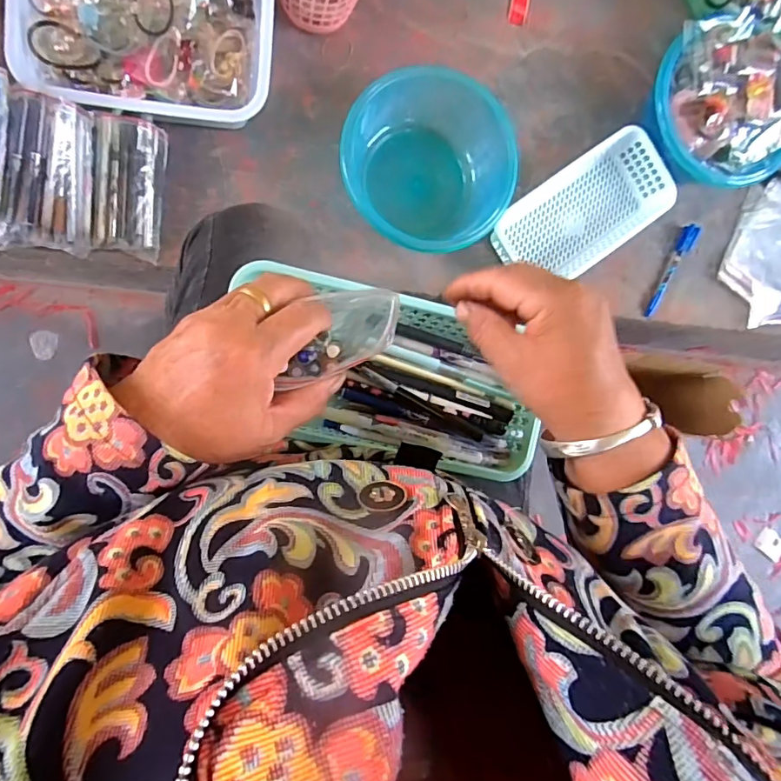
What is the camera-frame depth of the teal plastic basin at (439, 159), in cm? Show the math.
Opposite edges: (430, 66), (430, 254)
Real span across the view ≈ 24.6 cm
Span in the image = 254 − 66 = 188 px
Focal length ≈ 480 px
Depth = focal length × real span ÷ span in the image = 480 × 24.6 ÷ 188 = 62.8 cm
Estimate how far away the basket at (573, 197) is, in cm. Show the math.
Opposite edges: (501, 262), (658, 151)
Real span across the view ≈ 27.5 cm
Span in the image = √((658 − 501)² + (262 − 151)²) = 192 px
Depth = focal length × real span ÷ span in the image = 480 × 27.5 ÷ 192 = 68.8 cm
